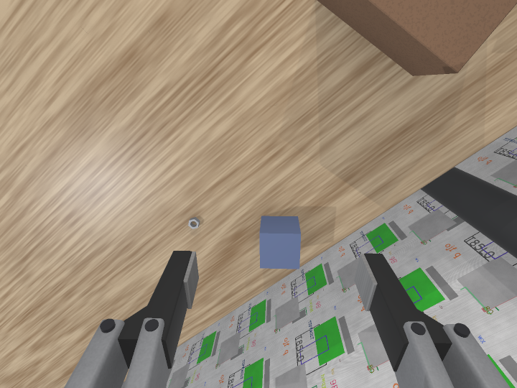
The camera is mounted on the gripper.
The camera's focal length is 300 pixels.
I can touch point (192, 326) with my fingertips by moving 4.3 inches to the left, 11.7 inches down and 7.2 inches forward.
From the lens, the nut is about 15.1 inches away.
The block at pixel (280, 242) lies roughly 7.8 inches from the fingertips.
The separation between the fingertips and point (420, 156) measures 11.0 inches.
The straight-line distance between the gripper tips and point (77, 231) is 14.3 inches.
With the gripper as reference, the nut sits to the left.
